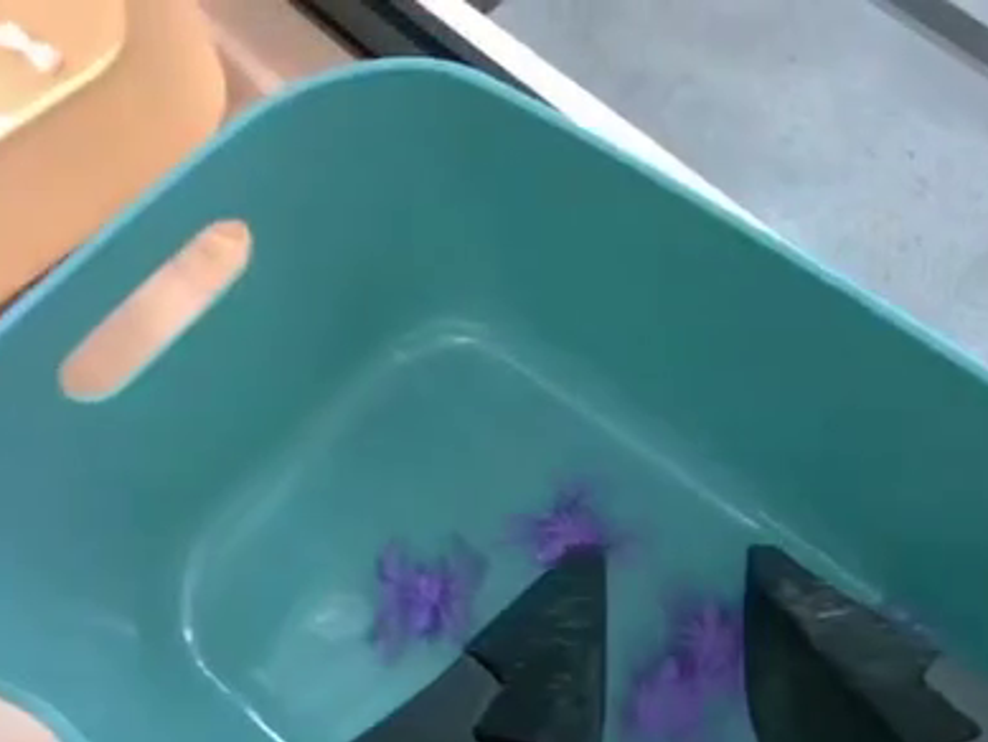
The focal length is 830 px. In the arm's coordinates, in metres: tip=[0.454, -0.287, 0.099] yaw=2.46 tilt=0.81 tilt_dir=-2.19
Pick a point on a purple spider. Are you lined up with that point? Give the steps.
Purple spider: at (427, 588)
Spot straight below the gripper: (681, 697)
Gap right in the image ≈ -0.061 m
Gap up in the image ≈ 0.026 m
Image right, in the arm's axes = (cos(yaw), sin(yaw)) = (cos(2.46), sin(2.46)) = (-0.777, 0.630)
Image up, in the arm's axes = (-sin(yaw), cos(yaw)) = (-0.630, -0.777)
Move = gap right × image right + gap up × image up = -0.061 × (-0.777, 0.630) + 0.026 × (-0.630, -0.777) = (0.031, -0.059) m
Target = tip + move = (0.454, -0.287) + (0.031, -0.059) = (0.485, -0.346) m
Length of the move = √(0.031² + (-0.059)²) = 0.067 m
Lined up (within 0.02 m)? 0.067 ≥ 0.02, so no
